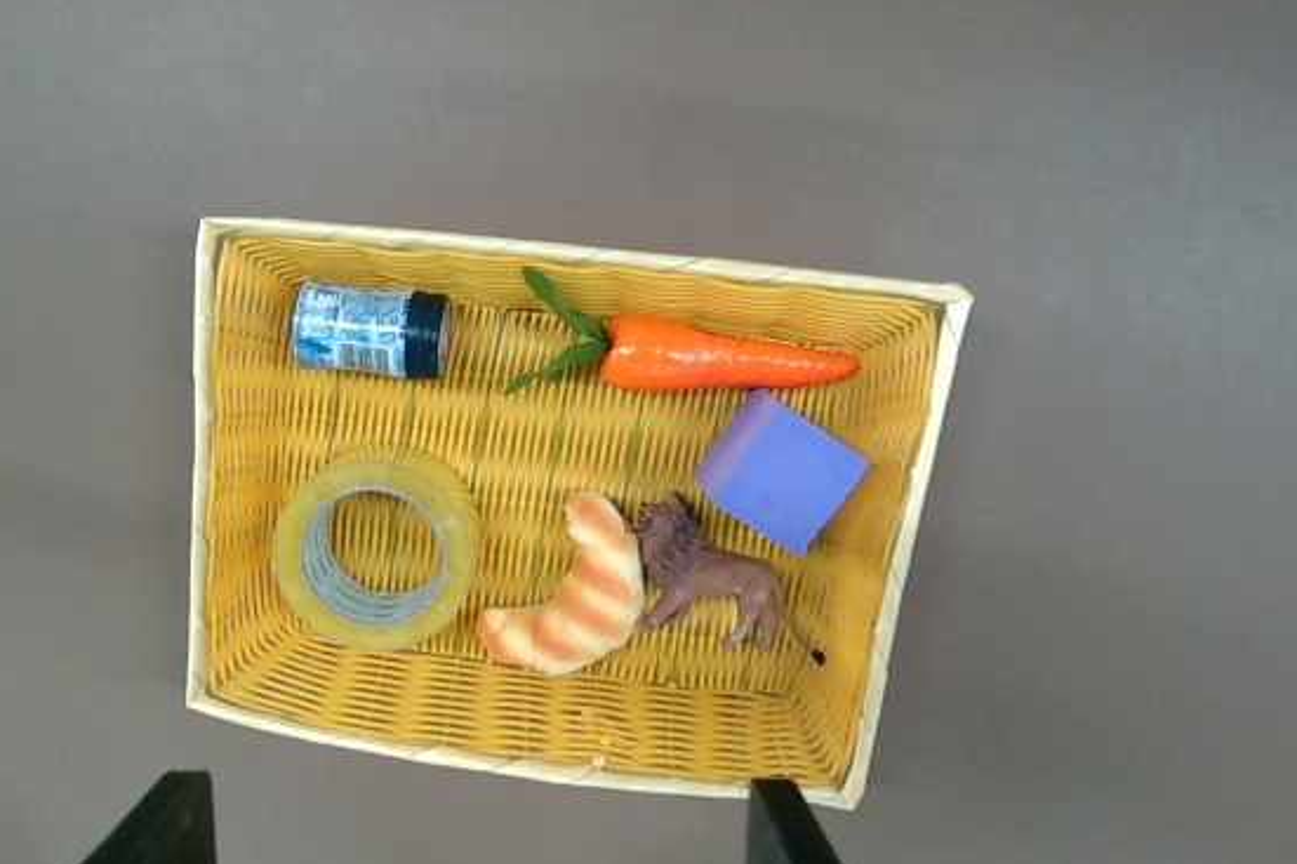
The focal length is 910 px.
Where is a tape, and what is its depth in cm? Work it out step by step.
Location: (351, 615)
Endpoints: (274, 547), (476, 547)
Apparent size = 476 - 274 = 202 px
Real size ≈ 11.2 cm
Distance from the camera = focal length · real size / apparent size = 910 · 11.2 / 202 = 50.5 cm
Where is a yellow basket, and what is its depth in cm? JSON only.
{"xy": [676, 712], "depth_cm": 54.7}
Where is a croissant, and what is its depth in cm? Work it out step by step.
Location: (561, 634)
Endpoints: (523, 665), (627, 531)
Apparent size = √((627 - 523)² + (665 - 531)²) = 170 px
Real size ≈ 10.1 cm
Distance from the camera = focal length · real size / apparent size = 910 · 10.1 / 170 = 54.1 cm
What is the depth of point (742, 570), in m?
0.52
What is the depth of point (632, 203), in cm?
50.9
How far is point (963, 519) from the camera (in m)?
0.54
